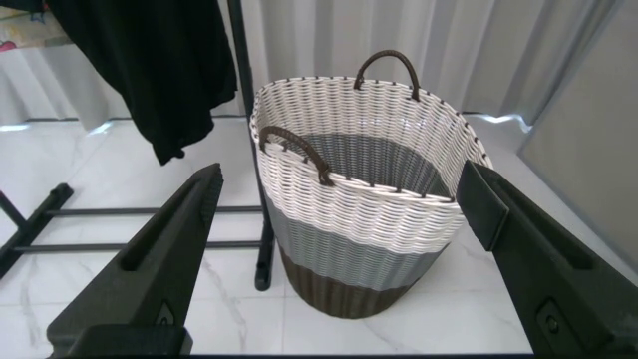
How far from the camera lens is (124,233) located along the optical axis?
975 mm

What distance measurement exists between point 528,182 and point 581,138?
216mm

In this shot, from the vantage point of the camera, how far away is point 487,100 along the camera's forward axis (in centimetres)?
136.8

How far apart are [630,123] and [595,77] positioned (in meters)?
0.197

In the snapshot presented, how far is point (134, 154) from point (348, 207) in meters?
1.109

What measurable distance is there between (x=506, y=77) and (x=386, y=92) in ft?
2.856

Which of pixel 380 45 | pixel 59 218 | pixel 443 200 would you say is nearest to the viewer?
pixel 443 200

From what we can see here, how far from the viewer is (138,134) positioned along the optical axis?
138.6 centimetres

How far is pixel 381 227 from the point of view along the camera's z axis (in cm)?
51.5

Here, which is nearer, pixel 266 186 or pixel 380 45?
pixel 266 186

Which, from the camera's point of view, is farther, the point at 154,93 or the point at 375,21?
the point at 375,21

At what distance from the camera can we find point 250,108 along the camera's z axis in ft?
2.349

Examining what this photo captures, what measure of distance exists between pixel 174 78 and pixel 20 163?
40.60 inches

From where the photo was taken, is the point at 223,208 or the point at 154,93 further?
the point at 223,208

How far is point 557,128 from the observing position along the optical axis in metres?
1.147

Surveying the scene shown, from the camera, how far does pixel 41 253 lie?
912 mm

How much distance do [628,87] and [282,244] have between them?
1089 mm

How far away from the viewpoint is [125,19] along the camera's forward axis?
1.752ft

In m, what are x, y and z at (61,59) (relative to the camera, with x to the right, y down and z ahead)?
(-0.995, -0.467, 1.247)

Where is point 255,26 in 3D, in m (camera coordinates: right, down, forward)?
(-0.214, -0.540, 1.140)

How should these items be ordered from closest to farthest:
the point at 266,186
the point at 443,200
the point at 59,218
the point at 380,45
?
the point at 443,200 → the point at 266,186 → the point at 59,218 → the point at 380,45

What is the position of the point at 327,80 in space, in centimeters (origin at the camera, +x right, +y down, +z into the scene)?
(2.6, -23.2, 76.0)

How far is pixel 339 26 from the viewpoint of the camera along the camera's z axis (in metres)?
1.182
